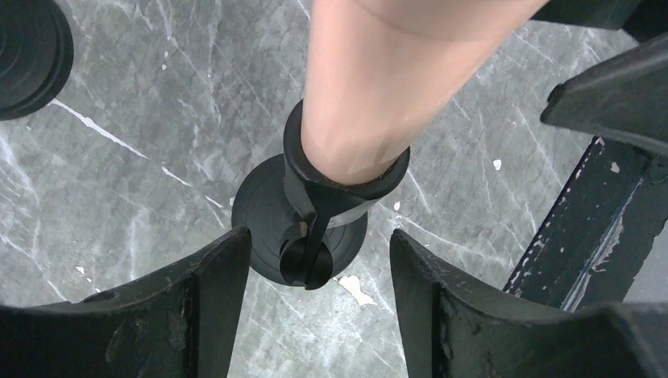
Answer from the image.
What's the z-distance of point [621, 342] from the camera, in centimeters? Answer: I'd say 3.3 centimeters.
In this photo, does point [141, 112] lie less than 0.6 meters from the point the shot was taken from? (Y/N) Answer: Y
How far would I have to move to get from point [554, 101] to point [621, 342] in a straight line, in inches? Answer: 3.4 inches
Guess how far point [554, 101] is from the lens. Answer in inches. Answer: It's about 3.9 inches away.
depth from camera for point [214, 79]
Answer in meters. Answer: Depth: 0.287 meters.
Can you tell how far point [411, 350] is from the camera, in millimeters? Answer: It's about 106 millimeters away.
